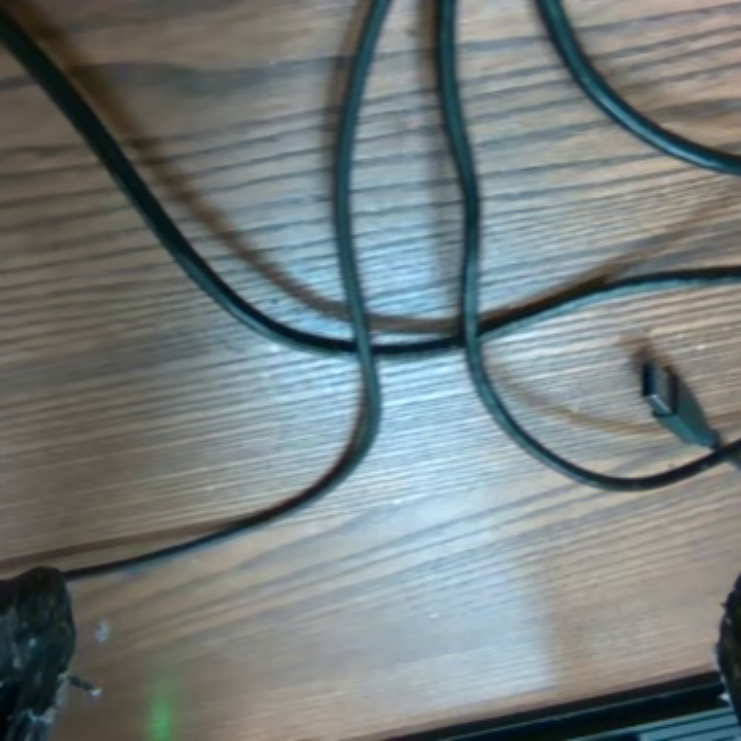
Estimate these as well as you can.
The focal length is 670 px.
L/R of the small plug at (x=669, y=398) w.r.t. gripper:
right
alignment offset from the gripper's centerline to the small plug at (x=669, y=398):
9 centimeters to the right, 3 centimeters down
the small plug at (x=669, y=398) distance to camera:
22 centimeters
